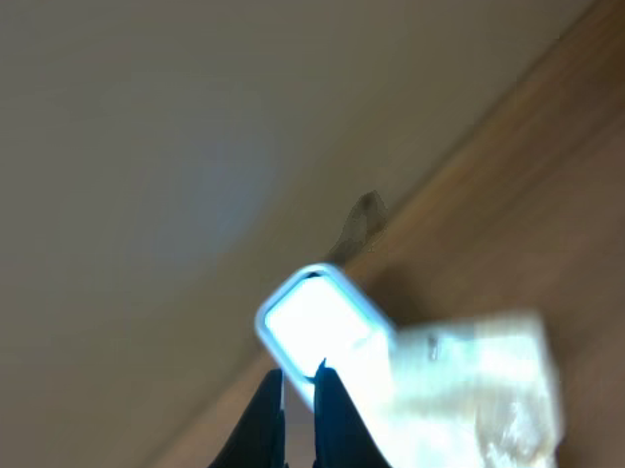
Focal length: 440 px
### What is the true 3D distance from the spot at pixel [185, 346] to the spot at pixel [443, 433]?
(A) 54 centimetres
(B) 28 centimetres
(B) 28 centimetres

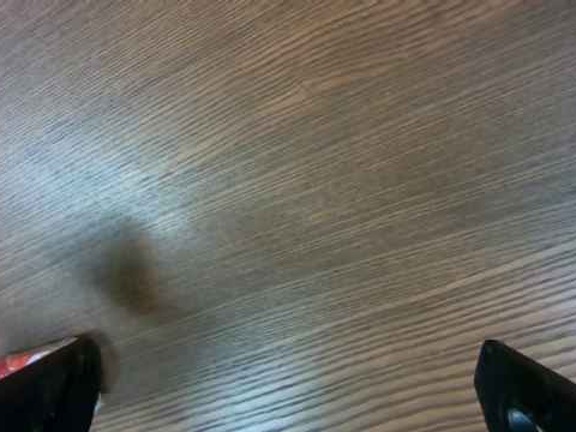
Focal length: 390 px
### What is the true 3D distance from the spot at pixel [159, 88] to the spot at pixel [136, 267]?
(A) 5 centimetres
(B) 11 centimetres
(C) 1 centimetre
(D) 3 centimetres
(B) 11 centimetres

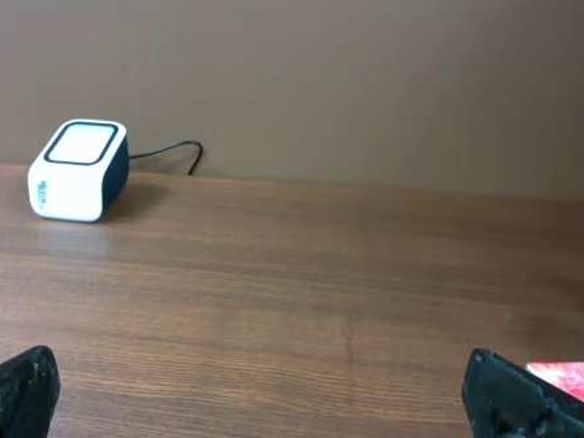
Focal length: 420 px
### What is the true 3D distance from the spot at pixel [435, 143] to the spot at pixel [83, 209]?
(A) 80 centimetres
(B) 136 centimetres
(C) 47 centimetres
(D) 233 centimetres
(C) 47 centimetres

